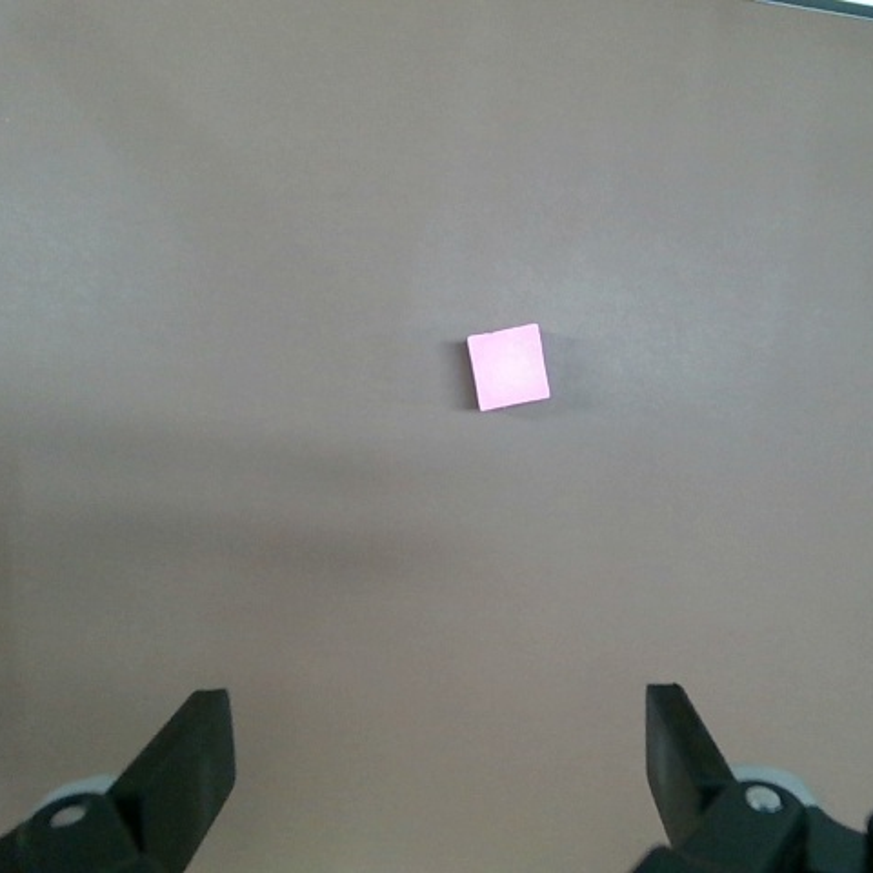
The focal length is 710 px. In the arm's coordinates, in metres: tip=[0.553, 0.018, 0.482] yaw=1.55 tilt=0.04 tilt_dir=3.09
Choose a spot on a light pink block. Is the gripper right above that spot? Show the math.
Light pink block: at (510, 373)
Going straight down, the gripper lands at: (471, 461)
Gap right in the picture: about 0.034 m
Gap up in the picture: about 0.079 m
Picture right, in the arm's axes = (cos(yaw), sin(yaw)) = (cos(1.55), sin(1.55)) = (0.021, 1.000)
Picture up, in the arm's axes = (-sin(yaw), cos(yaw)) = (-1.000, 0.021)
Move = gap right * picture right + gap up * picture up = 0.034 * (0.021, 1.000) + 0.079 * (-1.000, 0.021) = (-0.078, 0.036) m
New position = tip + move = (0.553, 0.018) + (-0.078, 0.036) = (0.475, 0.054) m
Length of the move = sqrt((-0.078)^2 + 0.036^2) = 0.086 m
Lined up (within 0.02 m)? 0.086 >= 0.02, so no
